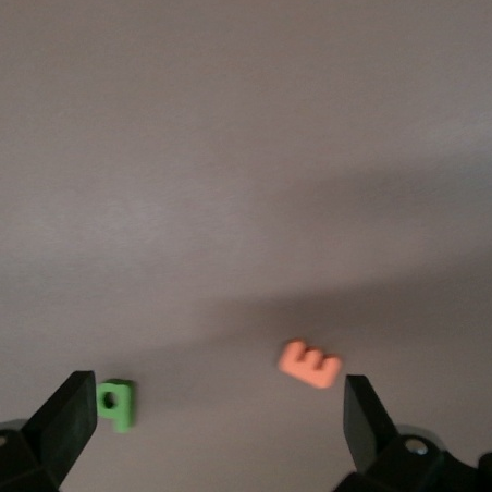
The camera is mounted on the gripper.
How much length does the orange letter at (309, 363) have?
3.7 centimetres
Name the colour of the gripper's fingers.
The gripper's fingers are black.
Checking: how far is the green letter at (117, 404) from my camera right now?
27.6 centimetres
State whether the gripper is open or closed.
Open
Tell me the distance between the camera and the orange letter at (309, 363).
25.8 centimetres
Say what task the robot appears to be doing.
Picking up toy letters
Set the gripper width for the orange letter at (309, 363): how wide is it?
2.2 centimetres
